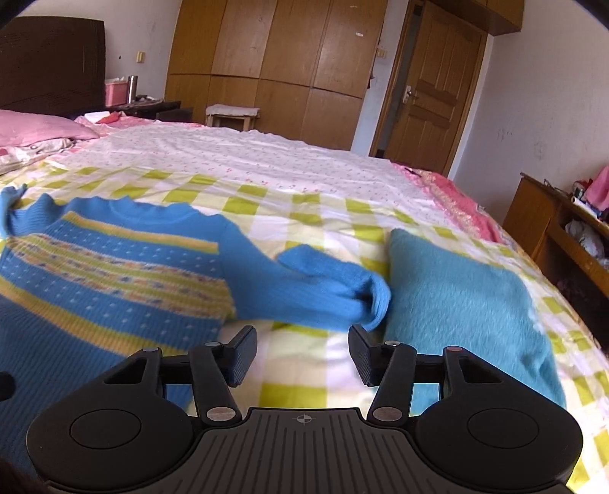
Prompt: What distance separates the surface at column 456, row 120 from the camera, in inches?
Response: 94.1 inches

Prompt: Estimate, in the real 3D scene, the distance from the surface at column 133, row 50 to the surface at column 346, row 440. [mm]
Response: 2294 millimetres

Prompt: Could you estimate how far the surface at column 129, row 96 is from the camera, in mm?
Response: 1222 millimetres

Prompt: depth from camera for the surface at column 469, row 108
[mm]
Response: 2301 millimetres

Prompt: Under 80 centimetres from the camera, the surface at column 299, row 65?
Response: no

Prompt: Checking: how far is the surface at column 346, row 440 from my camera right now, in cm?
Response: 4.9 centimetres

